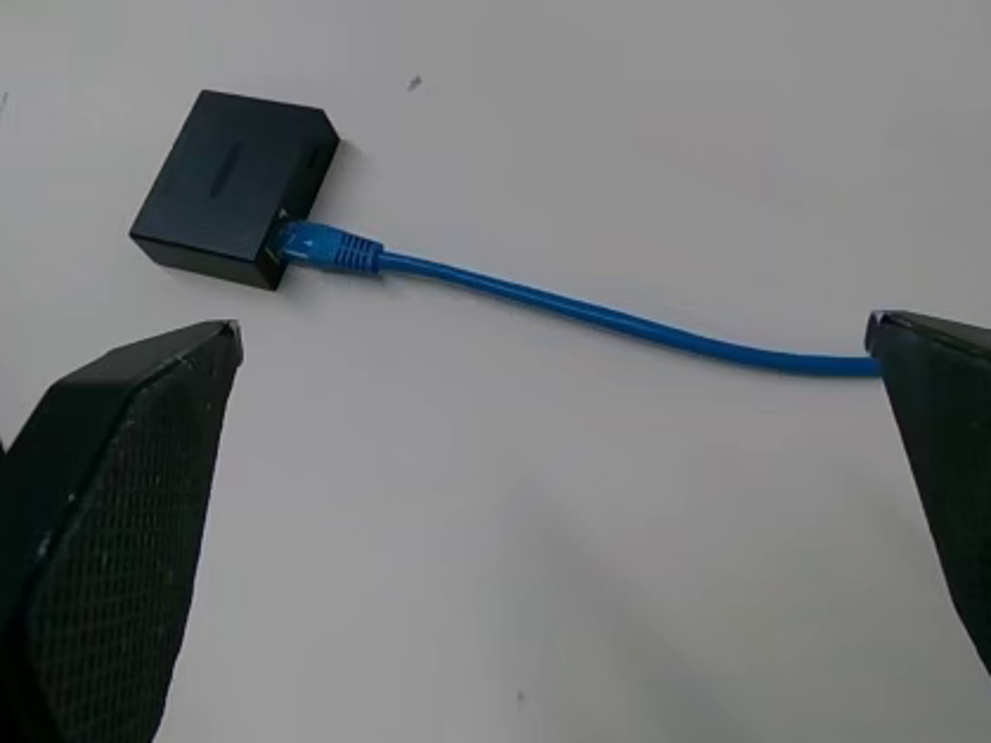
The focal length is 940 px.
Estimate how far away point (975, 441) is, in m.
0.081
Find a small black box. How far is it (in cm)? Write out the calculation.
Position in the image: (247, 166)
Edges: (198, 271), (271, 102)
Size in the image = √((271 − 198)² + (271 − 102)²) = 184 px
Real size ≈ 5.6 cm
Depth = focal length × real size ÷ size in the image = 940 × 5.6 ÷ 184 = 28.6 cm
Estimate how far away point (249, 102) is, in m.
0.286
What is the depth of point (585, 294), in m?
0.255
